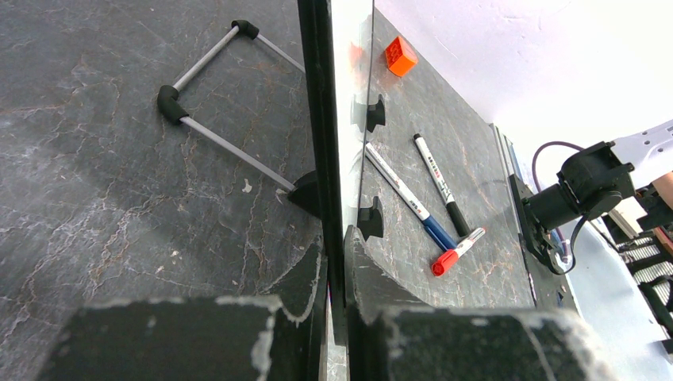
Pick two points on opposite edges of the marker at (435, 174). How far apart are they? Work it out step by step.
Actual size ≈ 13.7 cm
Endpoints: (415, 134), (466, 235)
Apparent size = √((466 - 415)² + (235 - 134)²) = 113 px
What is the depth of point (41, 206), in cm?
14.1
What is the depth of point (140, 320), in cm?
3.3
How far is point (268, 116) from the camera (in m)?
0.270
